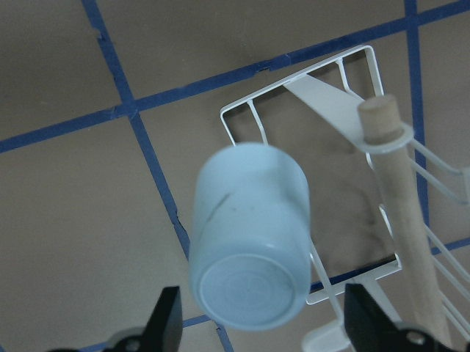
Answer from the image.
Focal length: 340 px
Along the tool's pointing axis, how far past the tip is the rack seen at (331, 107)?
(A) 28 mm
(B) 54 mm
A
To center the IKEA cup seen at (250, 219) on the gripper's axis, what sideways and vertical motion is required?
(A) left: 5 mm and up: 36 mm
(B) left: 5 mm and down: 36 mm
A
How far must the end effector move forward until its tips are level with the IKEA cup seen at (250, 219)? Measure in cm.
0.8 cm.
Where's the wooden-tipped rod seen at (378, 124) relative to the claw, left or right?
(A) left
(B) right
B
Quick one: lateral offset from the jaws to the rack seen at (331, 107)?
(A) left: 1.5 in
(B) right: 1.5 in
B
